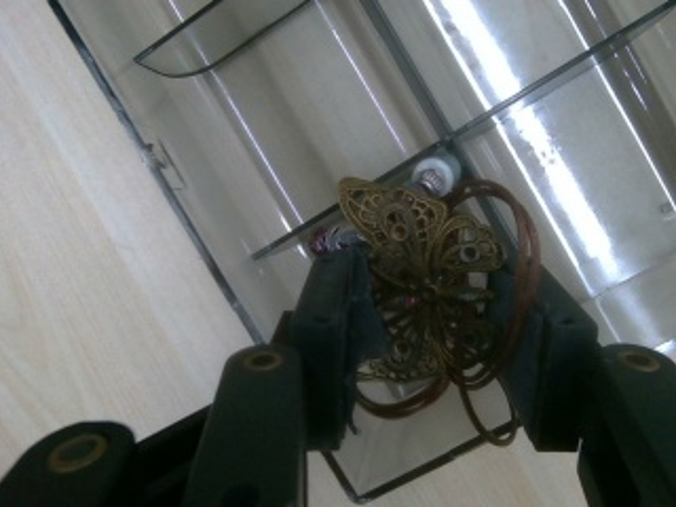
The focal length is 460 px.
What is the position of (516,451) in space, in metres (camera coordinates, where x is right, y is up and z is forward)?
(0.059, -0.065, 0.145)

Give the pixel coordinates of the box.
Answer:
(195, 212)

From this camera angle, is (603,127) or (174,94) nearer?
(603,127)

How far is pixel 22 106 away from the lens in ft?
0.519

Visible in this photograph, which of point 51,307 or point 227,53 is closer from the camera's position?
point 227,53

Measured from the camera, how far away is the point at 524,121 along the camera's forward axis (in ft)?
0.432

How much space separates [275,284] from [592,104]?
0.111 meters

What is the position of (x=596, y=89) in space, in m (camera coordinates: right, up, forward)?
(0.075, 0.048, 0.127)

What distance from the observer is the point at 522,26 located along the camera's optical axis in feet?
0.421

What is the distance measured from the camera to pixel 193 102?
0.486ft

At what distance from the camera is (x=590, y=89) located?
0.417 ft

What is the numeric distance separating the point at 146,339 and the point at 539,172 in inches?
5.46

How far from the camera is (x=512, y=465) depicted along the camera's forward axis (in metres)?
0.146

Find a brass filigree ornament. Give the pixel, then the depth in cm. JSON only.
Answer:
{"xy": [419, 248], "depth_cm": 9.2}

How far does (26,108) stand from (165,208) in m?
0.056

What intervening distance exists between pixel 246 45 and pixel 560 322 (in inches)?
4.80

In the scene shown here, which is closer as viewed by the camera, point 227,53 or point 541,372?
point 541,372

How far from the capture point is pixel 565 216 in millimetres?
133

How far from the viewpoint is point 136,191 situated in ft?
0.509
